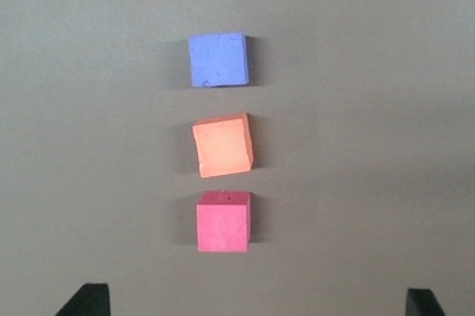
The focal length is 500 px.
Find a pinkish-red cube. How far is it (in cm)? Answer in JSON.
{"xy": [223, 223], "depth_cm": 60.3}
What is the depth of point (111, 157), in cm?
64.8
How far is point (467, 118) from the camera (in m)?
0.646
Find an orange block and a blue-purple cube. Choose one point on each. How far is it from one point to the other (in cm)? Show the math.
Orange block: pixel (223, 146), depth ≈ 59.3 cm
Blue-purple cube: pixel (218, 58), depth ≈ 57.6 cm
Gap across the image ≈ 10.2 cm
Depth gap = 59.3 - 57.6 = 1.7 cm
Total distance = sqrt(gap across the image^2 + depth gap^2) = sqrt(10.2^2 + 1.7^2) = 10.3 cm
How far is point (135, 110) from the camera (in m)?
0.640
